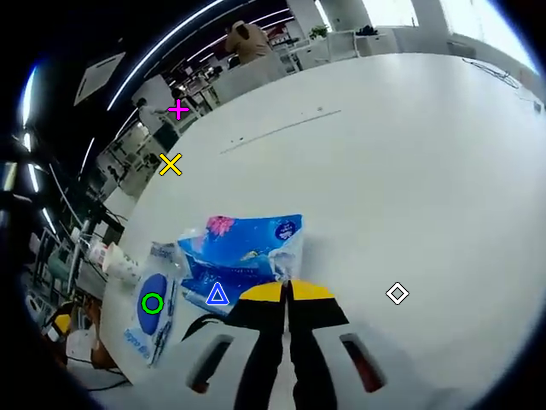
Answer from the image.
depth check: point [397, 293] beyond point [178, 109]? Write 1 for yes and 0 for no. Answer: 0
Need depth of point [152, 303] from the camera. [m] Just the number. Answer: 0.210
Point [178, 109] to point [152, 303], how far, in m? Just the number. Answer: 3.041
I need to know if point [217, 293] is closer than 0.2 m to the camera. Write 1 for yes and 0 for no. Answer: 1
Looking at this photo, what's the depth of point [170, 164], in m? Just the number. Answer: 0.648
